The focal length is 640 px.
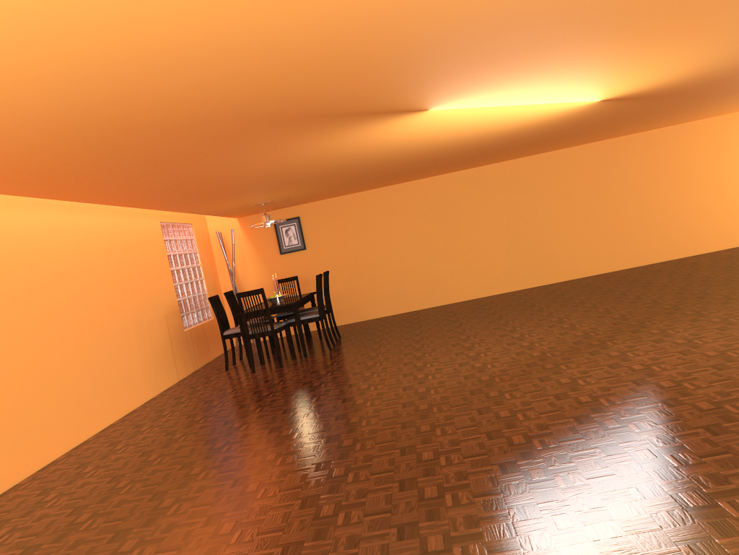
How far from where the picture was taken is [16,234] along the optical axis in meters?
4.46

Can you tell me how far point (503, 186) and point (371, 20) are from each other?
666 centimetres

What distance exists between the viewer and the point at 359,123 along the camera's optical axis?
12.3 feet

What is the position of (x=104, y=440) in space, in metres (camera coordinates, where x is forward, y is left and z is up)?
(4.66, 1.93, -1.19)

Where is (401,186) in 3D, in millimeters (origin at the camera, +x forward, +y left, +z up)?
(8567, -430, 1222)

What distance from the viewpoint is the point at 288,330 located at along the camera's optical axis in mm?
6601

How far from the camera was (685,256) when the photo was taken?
8404mm

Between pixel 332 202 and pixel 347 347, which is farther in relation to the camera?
pixel 332 202

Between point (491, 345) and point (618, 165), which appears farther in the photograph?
point (618, 165)

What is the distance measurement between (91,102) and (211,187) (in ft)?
9.44

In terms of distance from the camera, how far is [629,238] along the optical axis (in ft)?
27.7

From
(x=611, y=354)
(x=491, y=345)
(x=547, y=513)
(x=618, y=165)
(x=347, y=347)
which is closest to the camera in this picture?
(x=547, y=513)

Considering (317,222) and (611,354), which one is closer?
(611,354)

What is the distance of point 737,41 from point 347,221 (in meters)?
5.57

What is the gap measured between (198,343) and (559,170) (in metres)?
5.10

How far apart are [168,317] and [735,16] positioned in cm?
565

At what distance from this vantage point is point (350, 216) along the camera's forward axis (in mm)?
8637

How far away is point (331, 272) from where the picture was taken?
8.70 metres

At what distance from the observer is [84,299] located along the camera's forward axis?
5.18m

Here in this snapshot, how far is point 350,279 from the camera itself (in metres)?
8.69

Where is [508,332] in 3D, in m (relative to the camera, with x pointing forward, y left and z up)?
(5.66, -1.23, -0.48)

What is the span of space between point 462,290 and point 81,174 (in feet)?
19.1

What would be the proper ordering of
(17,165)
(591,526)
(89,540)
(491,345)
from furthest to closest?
(491,345) → (17,165) → (89,540) → (591,526)
